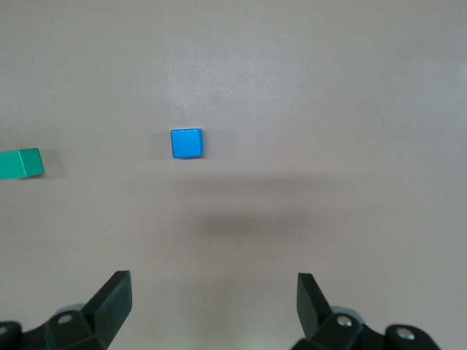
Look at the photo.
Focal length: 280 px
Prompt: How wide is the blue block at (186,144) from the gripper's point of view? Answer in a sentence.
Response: The real-world width of the blue block at (186,144) is close to 5.7 cm.

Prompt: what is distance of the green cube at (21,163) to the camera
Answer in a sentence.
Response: Judging by eye, the green cube at (21,163) is 50.1 cm from the camera.

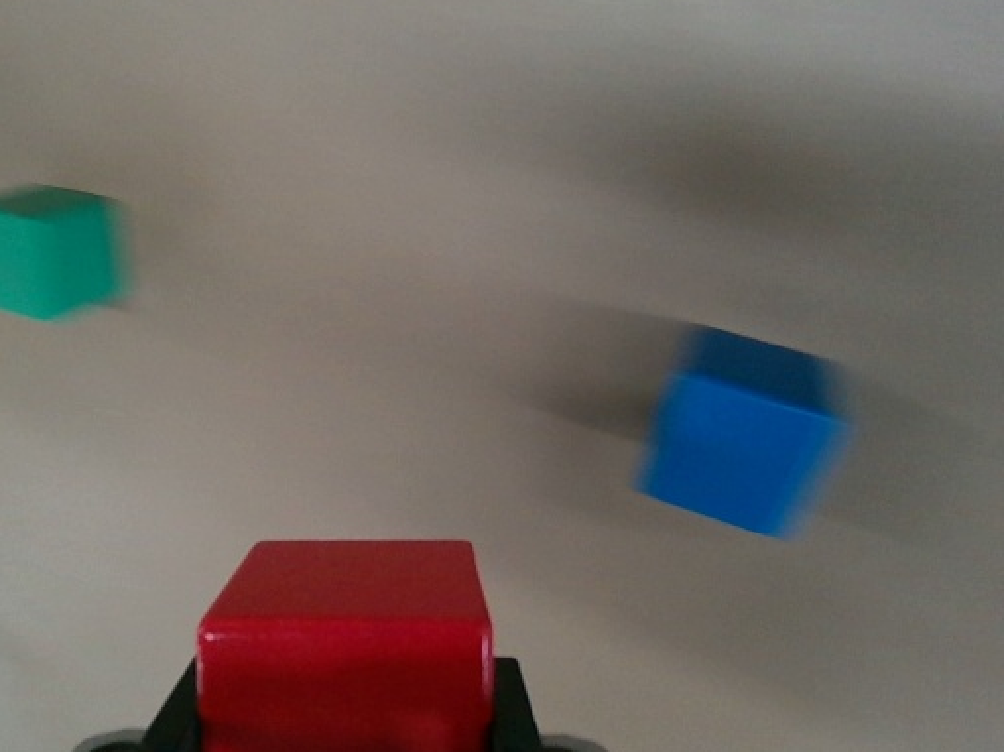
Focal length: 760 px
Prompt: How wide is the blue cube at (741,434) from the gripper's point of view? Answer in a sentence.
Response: The real-world width of the blue cube at (741,434) is close to 5.4 cm.

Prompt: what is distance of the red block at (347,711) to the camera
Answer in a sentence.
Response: Judging by eye, the red block at (347,711) is 13.4 cm from the camera.

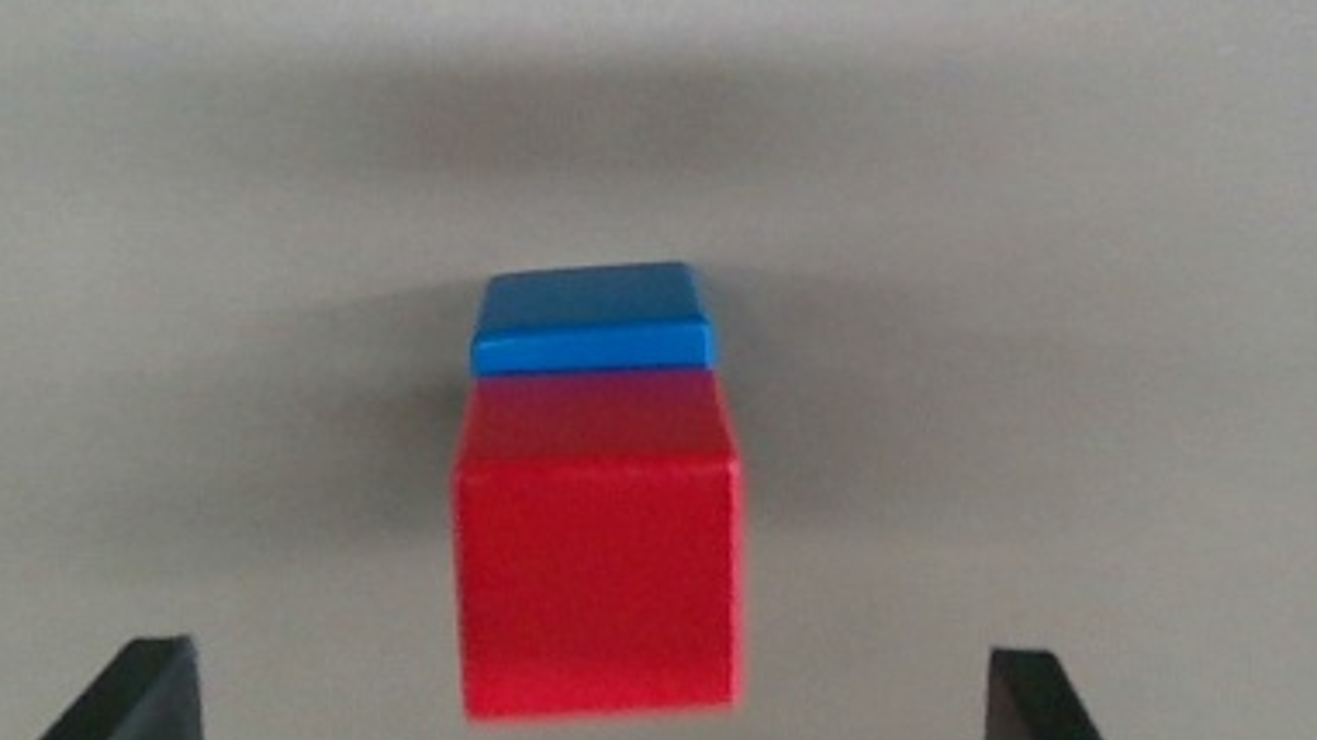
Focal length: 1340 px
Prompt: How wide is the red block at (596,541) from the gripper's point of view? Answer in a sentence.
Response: The real-world width of the red block at (596,541) is close to 4.9 cm.

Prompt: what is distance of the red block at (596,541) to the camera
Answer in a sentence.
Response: Judging by eye, the red block at (596,541) is 22.9 cm from the camera.

